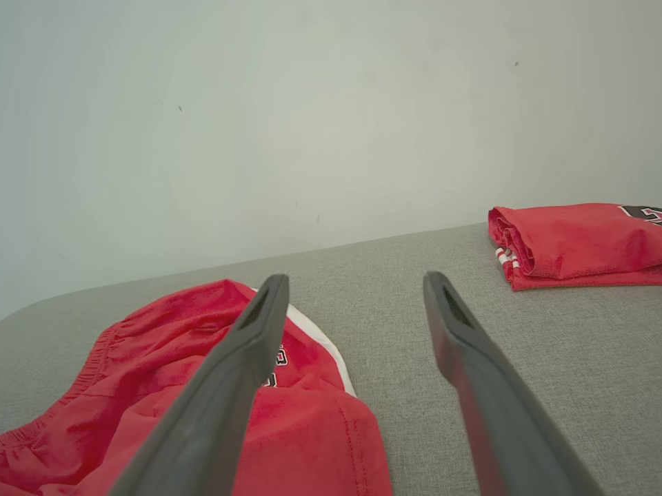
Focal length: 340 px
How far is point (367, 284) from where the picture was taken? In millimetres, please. Approx. 374mm.
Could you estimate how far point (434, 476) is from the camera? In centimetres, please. Approx. 18.0cm.
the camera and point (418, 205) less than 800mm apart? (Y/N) Y.
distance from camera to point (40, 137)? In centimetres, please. Approx. 69.8cm.
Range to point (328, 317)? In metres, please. Approx. 0.333m.
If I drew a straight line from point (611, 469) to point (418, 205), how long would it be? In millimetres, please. Approx. 521mm.
